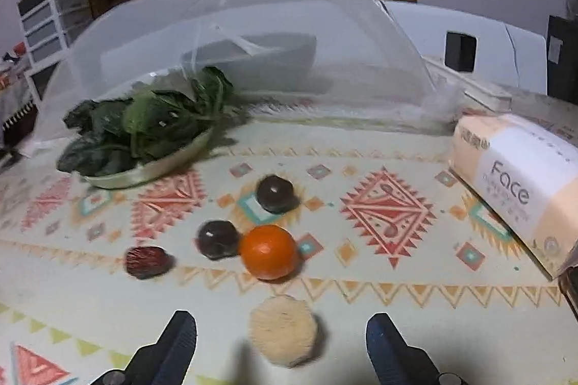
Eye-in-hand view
> Determine whether the tangerine @ (269, 252) is narrower than 50 millimetres.
yes
